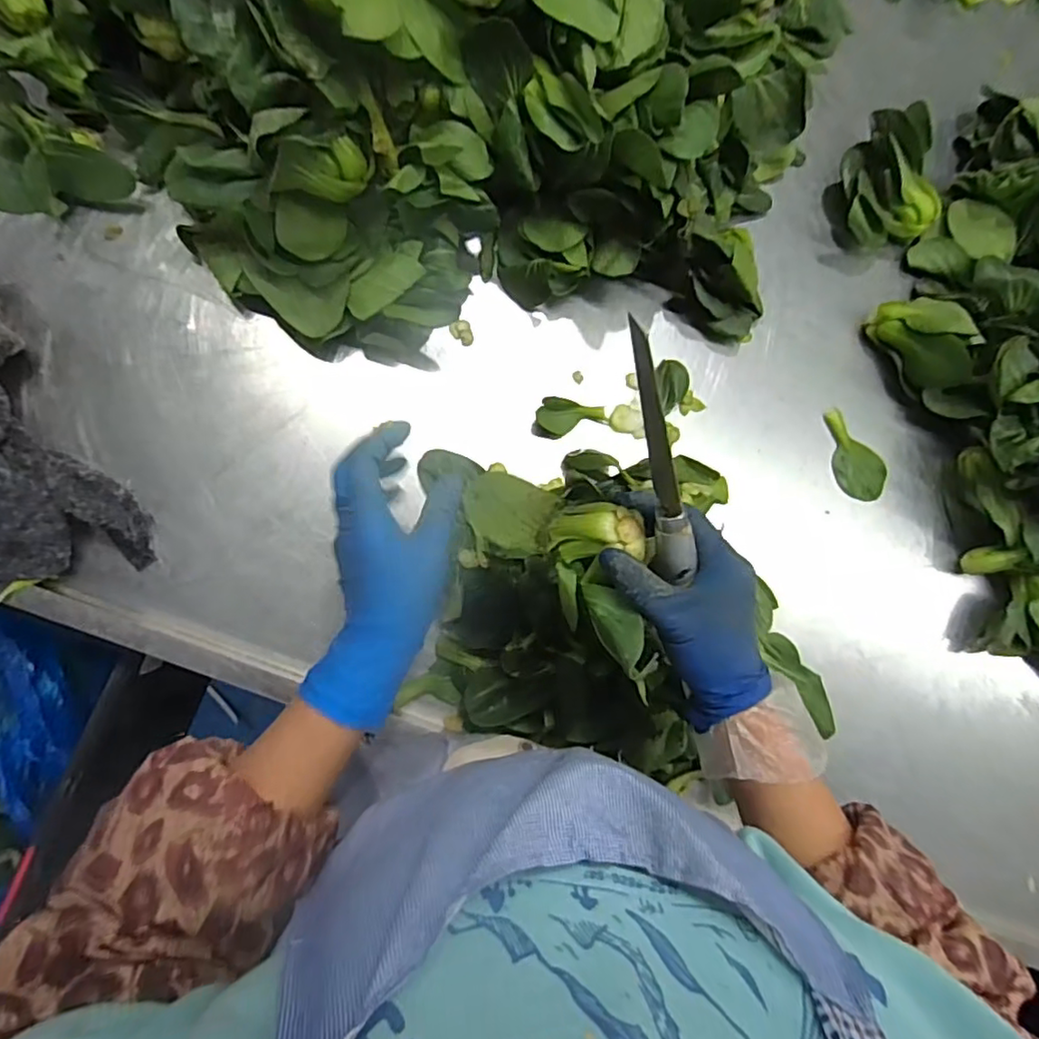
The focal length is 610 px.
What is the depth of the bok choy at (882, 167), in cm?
57.7
